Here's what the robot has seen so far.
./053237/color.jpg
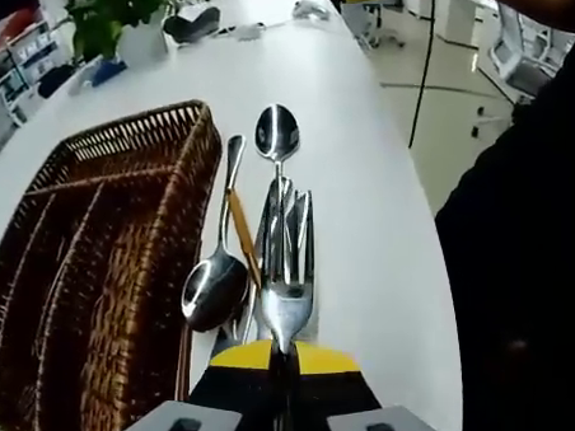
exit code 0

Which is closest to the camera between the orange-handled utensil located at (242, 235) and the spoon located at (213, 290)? The spoon
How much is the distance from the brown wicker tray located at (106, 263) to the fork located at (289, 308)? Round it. About 7 inches
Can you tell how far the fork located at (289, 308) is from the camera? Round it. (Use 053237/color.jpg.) About 5 inches
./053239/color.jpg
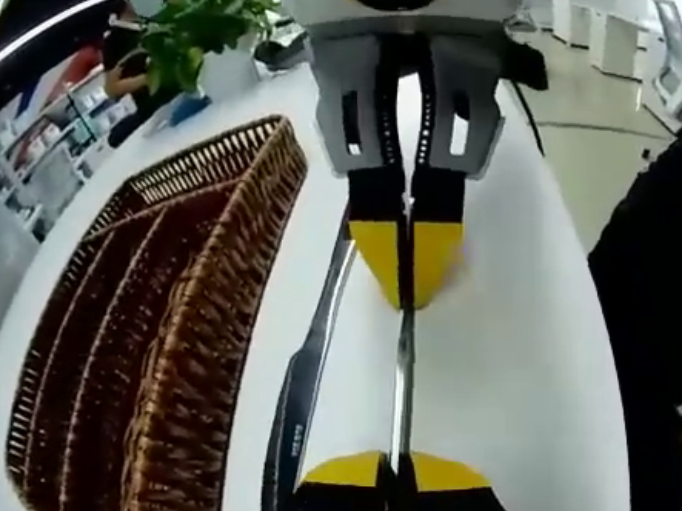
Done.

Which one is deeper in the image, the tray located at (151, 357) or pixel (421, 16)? The tray located at (151, 357)
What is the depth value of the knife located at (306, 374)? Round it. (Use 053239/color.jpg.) About 6 inches
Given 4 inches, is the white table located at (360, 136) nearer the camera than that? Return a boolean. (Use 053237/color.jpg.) False
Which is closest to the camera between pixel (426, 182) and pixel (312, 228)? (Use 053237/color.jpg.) Pixel (312, 228)
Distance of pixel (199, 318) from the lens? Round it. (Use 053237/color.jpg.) About 5 inches
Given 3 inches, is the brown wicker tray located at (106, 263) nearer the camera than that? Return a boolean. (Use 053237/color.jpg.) False
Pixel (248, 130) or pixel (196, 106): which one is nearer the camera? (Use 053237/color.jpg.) Pixel (196, 106)
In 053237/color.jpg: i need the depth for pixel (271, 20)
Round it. About 24 inches
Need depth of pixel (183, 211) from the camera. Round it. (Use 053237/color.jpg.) About 7 inches
